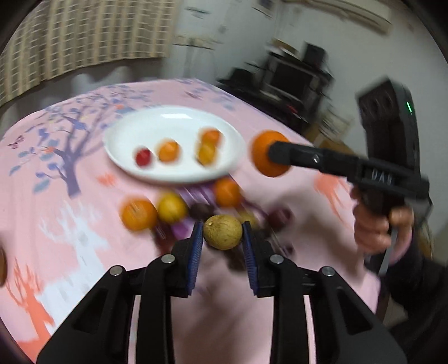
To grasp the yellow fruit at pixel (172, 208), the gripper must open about 3 cm.
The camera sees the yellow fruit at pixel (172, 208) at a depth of 18 cm.
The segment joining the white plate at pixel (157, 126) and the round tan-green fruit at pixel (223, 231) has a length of 31 cm.
